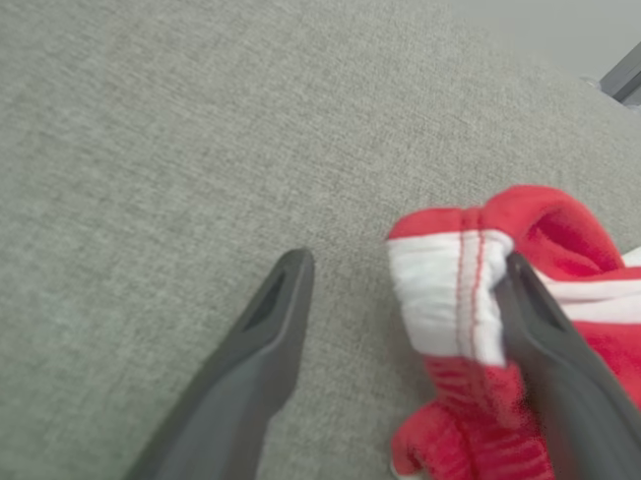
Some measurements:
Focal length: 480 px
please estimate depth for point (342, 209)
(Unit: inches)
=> 5 in
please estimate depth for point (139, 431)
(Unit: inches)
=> 4 in
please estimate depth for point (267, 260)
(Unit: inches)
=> 5 in
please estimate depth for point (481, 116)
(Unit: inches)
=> 7 in
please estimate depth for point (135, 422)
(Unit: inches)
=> 4 in
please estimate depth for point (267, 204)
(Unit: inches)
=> 5 in
